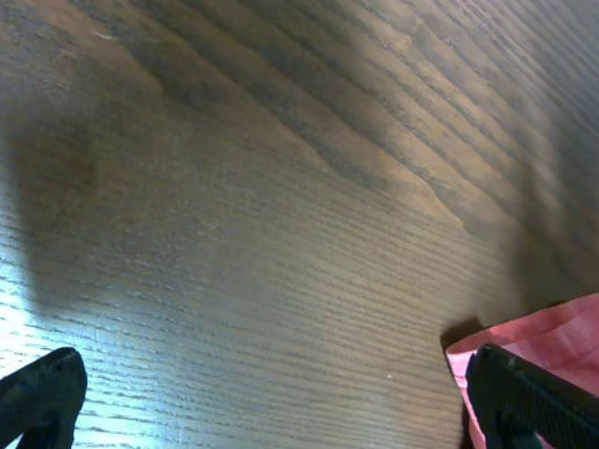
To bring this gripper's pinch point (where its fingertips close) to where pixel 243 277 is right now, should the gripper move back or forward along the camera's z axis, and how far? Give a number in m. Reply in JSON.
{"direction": "forward", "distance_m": 0.073}

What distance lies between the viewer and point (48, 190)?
5.25 inches

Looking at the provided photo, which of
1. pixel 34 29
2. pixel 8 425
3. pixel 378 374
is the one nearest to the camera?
pixel 8 425

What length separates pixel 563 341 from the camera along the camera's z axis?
0.26 meters

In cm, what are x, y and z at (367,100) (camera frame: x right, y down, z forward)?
(3.0, -5.6, 18.3)

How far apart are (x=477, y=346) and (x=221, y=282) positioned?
6.08 inches

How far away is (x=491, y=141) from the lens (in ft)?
0.72

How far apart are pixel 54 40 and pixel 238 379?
14.6cm

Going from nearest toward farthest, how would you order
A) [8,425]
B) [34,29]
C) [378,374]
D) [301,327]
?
1. [8,425]
2. [34,29]
3. [301,327]
4. [378,374]

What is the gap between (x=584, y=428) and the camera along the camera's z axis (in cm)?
6.4

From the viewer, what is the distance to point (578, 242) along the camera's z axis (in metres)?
0.26

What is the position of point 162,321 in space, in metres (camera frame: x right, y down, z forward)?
(-0.054, 0.038, 0.156)

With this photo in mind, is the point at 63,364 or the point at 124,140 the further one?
the point at 124,140

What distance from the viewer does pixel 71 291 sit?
140 mm

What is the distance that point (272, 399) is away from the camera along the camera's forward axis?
0.597 ft

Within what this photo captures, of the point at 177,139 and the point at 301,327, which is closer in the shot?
the point at 177,139

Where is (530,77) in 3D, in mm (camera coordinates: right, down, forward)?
(126, -80, 226)

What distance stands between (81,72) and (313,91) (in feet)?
0.29

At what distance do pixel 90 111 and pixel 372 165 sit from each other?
0.390ft

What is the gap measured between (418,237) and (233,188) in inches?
3.89

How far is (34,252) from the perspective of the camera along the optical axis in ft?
0.44

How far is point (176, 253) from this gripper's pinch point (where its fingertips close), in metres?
0.08

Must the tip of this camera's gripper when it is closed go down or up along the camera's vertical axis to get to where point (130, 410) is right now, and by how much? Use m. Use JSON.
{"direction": "down", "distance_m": 0.040}

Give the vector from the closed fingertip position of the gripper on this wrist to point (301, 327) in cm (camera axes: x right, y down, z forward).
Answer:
(0.7, 1.3, 8.8)

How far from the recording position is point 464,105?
0.682 feet

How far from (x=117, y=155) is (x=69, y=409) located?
0.09 metres
